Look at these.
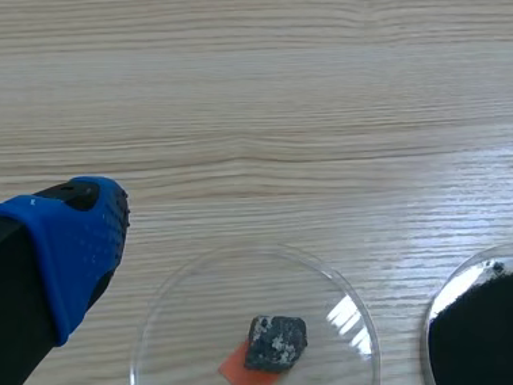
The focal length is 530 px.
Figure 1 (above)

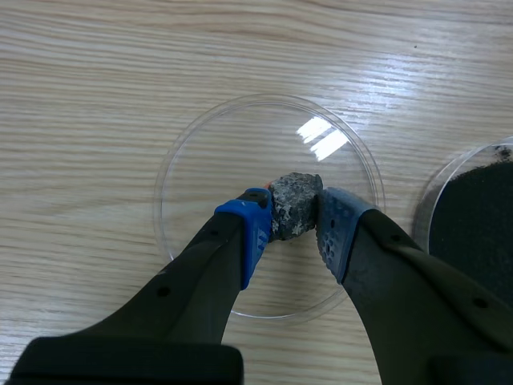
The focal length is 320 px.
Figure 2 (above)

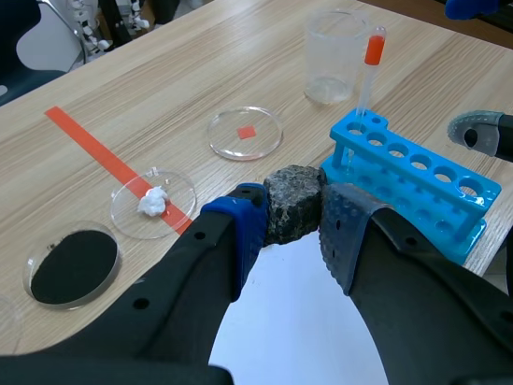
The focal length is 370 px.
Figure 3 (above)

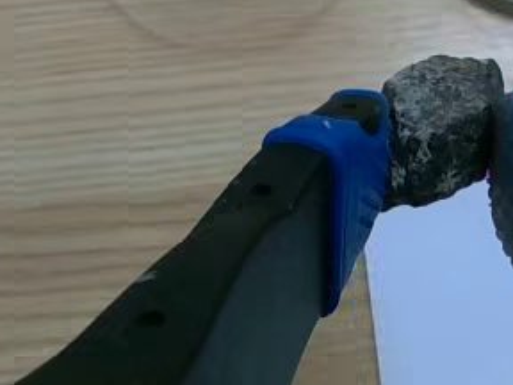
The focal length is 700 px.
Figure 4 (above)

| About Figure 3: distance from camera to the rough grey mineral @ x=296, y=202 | 14.0 cm |
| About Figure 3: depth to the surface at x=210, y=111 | 48.1 cm |
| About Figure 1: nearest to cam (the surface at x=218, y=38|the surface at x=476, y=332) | the surface at x=476, y=332 |
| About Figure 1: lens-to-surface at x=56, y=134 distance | 25.6 cm |
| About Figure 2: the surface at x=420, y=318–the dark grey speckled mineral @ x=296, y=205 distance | 6.9 cm |
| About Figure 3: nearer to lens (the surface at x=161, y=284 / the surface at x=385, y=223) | the surface at x=161, y=284 |
